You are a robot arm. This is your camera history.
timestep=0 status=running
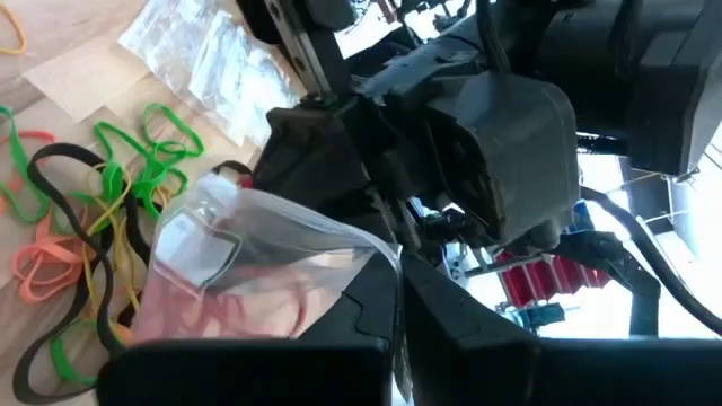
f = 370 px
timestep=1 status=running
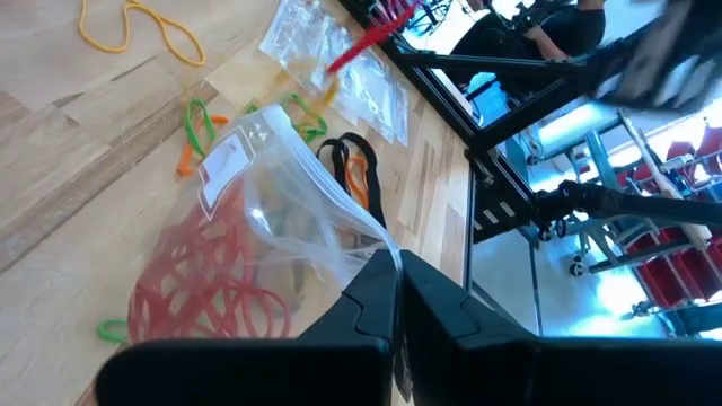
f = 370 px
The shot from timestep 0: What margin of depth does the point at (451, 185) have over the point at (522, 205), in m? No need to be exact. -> Approximately 0.02 meters
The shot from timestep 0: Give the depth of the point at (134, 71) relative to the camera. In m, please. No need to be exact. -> Approximately 0.34 meters
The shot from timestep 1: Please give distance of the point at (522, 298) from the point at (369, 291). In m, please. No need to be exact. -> Approximately 2.85 meters
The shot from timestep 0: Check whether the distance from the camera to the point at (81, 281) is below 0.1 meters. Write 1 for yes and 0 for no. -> 0
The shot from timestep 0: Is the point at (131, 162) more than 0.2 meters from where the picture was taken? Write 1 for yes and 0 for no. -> 1
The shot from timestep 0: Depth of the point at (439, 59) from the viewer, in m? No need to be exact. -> Approximately 0.16 meters
